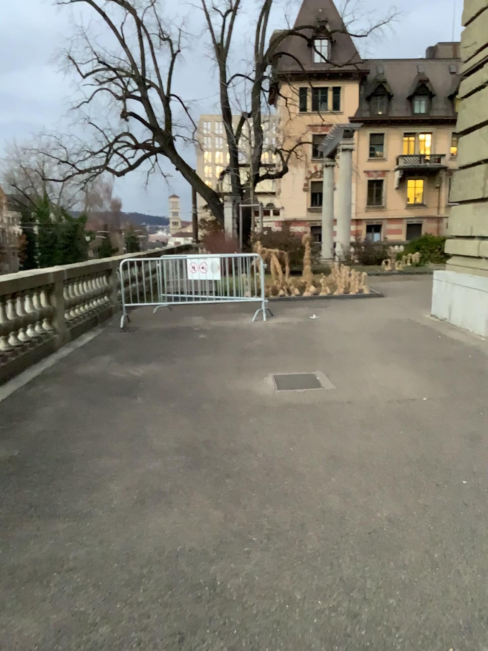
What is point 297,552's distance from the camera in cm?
250

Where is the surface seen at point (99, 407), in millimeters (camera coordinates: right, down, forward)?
(-1290, 793, 4840)

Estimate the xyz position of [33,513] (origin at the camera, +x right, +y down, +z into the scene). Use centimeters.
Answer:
(-116, 108, 298)

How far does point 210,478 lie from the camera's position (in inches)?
131

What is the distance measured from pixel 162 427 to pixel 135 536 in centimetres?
160

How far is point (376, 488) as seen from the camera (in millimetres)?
3082

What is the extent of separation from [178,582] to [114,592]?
27 centimetres

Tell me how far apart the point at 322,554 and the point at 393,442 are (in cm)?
145

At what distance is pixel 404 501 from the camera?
2922 millimetres

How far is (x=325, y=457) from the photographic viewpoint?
11.6 feet

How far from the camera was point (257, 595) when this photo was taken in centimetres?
222

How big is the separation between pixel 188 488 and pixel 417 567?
138 centimetres

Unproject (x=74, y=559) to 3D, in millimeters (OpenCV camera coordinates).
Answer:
(-793, 1129, 2529)

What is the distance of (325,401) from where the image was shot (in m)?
4.72

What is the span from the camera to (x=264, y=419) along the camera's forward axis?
437 cm

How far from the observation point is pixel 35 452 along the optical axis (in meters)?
3.85
